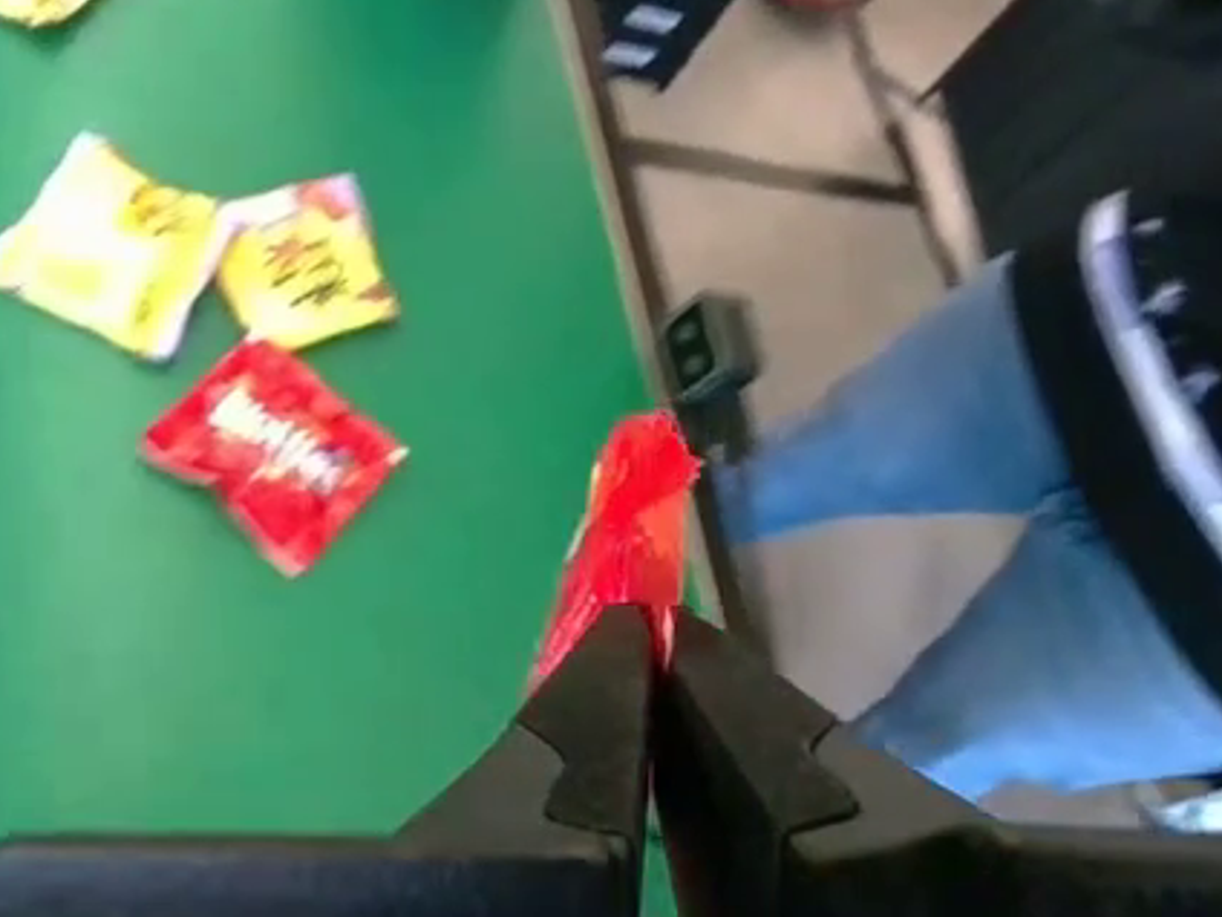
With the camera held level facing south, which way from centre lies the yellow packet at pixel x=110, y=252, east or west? East
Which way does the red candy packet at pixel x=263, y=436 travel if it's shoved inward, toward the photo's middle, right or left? Right
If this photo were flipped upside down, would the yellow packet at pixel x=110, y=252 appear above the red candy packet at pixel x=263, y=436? No
